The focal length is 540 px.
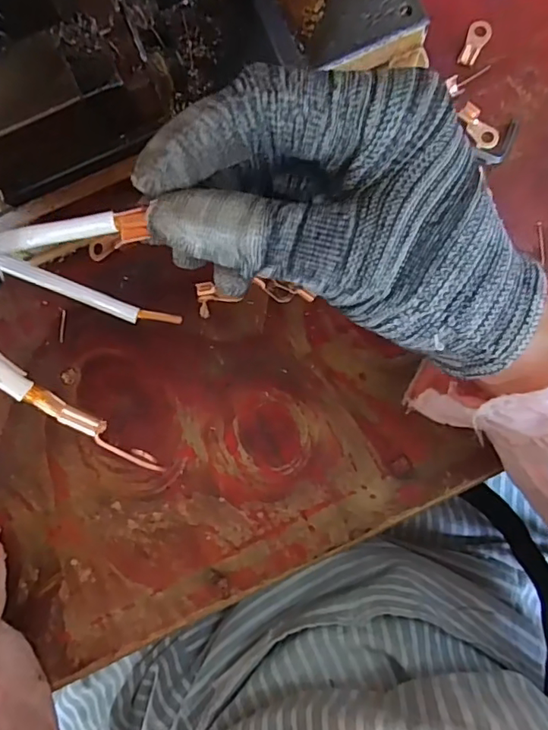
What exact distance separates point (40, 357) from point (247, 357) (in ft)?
0.355

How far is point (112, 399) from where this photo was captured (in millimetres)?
280

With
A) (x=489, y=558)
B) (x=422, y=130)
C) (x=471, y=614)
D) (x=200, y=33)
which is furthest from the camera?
(x=489, y=558)

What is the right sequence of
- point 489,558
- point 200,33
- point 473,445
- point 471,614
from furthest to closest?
point 489,558 > point 471,614 > point 473,445 > point 200,33

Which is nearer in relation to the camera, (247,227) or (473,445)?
(247,227)

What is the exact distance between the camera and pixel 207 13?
0.711ft

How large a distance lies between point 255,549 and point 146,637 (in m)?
0.070

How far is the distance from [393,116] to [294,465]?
0.175 metres

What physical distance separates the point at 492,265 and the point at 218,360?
154 millimetres

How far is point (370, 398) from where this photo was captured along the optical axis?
0.274 m

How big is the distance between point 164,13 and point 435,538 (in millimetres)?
383

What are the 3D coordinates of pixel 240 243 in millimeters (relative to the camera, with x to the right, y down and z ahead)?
(-9, -33, 148)

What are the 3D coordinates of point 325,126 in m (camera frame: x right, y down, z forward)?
(0.014, -0.065, 0.146)

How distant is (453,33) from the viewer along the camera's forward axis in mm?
283

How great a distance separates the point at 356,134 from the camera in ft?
0.483

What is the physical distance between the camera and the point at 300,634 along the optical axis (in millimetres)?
328

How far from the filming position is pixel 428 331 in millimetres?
165

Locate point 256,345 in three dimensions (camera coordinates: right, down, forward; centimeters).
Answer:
(-0.9, -1.0, 27.8)

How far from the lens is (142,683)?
1.225ft

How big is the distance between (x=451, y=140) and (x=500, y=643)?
325 millimetres

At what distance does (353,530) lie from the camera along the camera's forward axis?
269 millimetres

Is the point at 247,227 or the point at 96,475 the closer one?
the point at 247,227

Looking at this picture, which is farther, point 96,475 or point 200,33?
point 96,475
